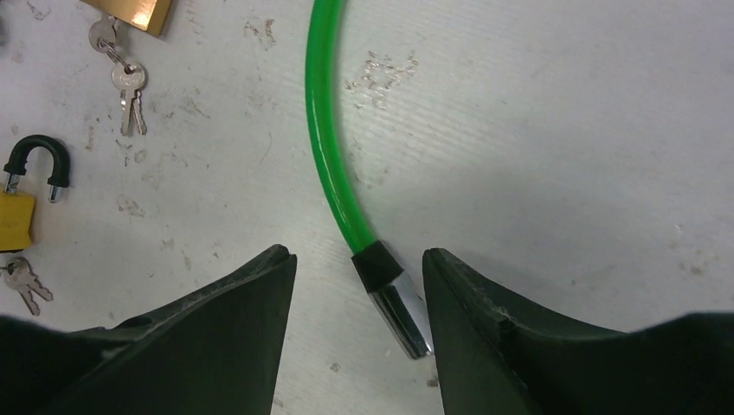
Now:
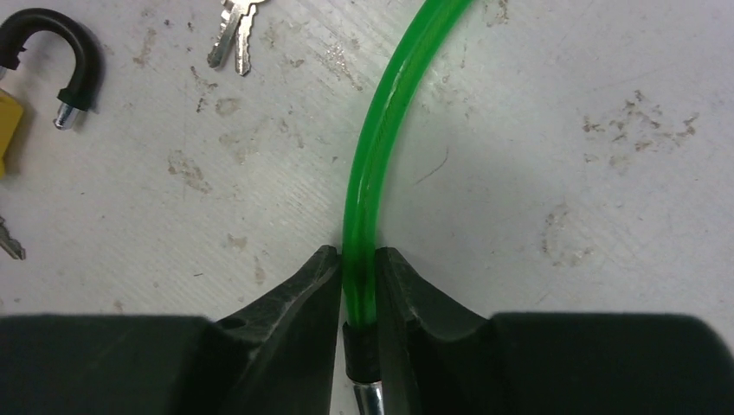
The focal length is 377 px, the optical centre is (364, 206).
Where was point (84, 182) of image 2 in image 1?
[75, 235]
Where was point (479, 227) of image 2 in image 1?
[308, 179]
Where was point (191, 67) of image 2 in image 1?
[116, 140]
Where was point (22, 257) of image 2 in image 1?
[51, 299]
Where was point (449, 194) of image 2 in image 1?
[282, 164]
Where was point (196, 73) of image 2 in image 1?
[119, 142]
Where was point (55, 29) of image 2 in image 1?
[41, 145]
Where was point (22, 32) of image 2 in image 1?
[24, 151]
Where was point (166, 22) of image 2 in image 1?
[97, 119]
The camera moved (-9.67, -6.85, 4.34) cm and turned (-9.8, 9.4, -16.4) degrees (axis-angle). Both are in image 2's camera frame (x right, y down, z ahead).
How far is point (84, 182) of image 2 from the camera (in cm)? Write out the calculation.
Match in image 1: (75, 235)
Lens distortion: small
With the camera's turn undone = (75, 235) rotated by (9.8, -9.4, 16.4) degrees = (-32, 62)
Parallax in y = 62 - 182 = -120 px
Pixels from centre = 62 - 206 = -144 px
Depth = (focal length * move down - pixels from centre * move ahead) / parallax = (377 * (-6.85) - (-144) * 4.34) / (-120) = (-2582.45 - (-624.96)) / (-120) = -1957.49 / (-120) = 16.3 cm
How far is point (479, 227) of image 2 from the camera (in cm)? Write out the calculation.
Match in image 1: (308, 179)
Lens distortion: small
With the camera's turn undone = (308, 179) rotated by (9.8, -9.4, 16.4) degrees = (261, 86)
Parallax in x = 261 - 479 = -218 px
Pixels from centre = 261 - 364 = -103 px
Depth = (focal length * move right - pixels from centre * move ahead) / parallax = (377 * (-9.67) - (-103) * 4.34) / (-218) = (-3645.59 - (-447.02)) / (-218) = -3198.57 / (-218) = 14.7 cm
